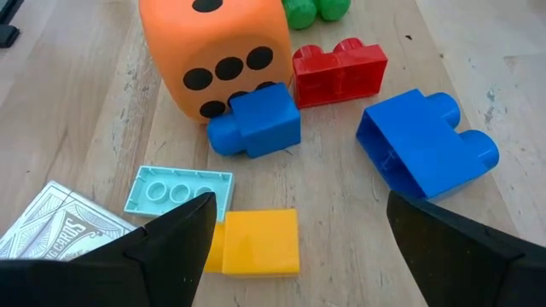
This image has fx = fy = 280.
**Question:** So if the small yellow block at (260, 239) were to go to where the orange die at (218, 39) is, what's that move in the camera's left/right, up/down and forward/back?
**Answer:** left: 2.2 cm / up: 10.3 cm / forward: 0.6 cm

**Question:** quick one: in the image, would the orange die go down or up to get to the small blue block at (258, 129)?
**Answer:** down

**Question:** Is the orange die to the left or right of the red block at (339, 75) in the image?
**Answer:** left

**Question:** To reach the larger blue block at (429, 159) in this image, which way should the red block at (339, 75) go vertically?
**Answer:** down

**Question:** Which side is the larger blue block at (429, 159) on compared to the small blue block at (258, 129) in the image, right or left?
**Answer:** right

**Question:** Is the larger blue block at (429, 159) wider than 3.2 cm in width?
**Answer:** yes

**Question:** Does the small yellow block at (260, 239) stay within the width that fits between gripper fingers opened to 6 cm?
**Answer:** yes

